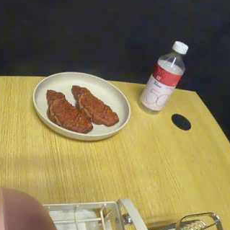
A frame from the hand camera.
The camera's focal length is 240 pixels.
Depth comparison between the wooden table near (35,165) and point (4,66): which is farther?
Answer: point (4,66)
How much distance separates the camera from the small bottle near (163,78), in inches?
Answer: 18.4 inches
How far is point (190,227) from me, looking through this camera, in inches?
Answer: 11.0 inches
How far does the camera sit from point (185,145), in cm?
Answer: 48.6 centimetres
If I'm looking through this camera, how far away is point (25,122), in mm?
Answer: 397 millimetres
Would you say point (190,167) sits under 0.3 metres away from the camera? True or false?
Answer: false
